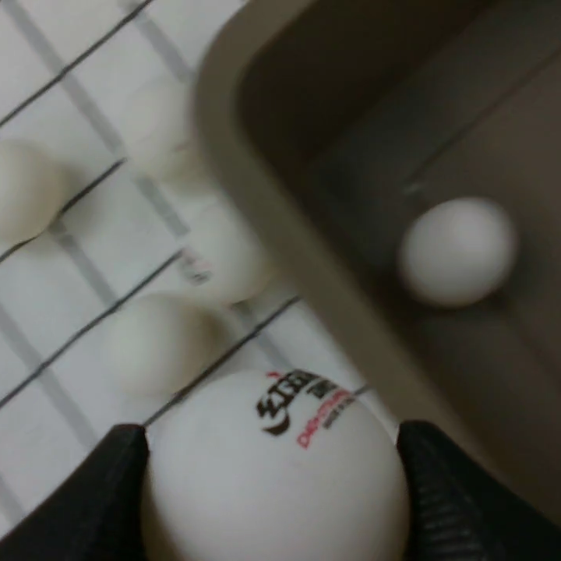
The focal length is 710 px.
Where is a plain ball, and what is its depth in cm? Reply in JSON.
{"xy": [459, 244], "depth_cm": 25.6}
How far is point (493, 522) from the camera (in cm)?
8.3
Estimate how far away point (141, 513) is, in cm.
10.5
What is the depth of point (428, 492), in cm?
9.7
